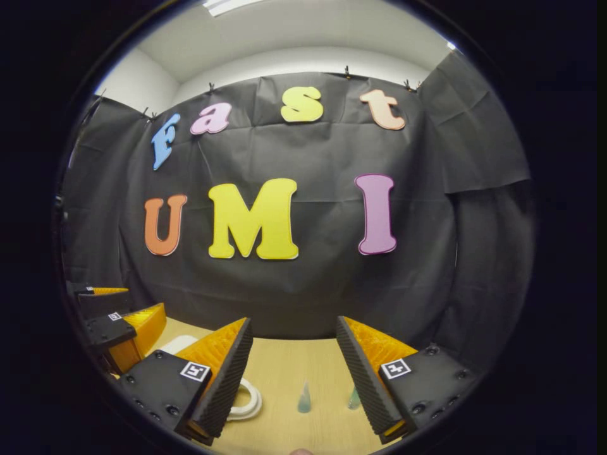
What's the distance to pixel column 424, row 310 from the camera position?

about 71.0 cm

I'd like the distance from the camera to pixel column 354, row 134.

about 76.0 cm

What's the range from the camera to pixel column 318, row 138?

about 76.5 cm

